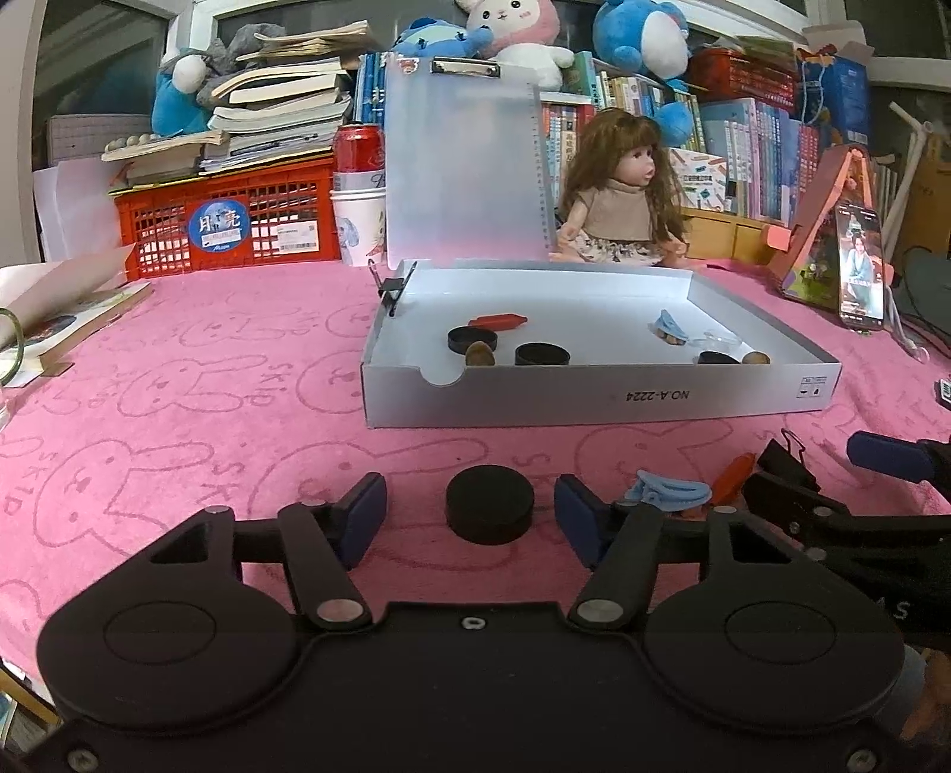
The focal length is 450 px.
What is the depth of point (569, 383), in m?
0.21
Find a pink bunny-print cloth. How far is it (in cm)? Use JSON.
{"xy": [223, 393], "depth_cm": 24.0}
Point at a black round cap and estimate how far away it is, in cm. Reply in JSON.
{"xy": [490, 500], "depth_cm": 15.8}
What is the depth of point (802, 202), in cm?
50.1
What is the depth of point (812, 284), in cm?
47.6
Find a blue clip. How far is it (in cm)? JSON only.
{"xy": [668, 495], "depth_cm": 15.7}
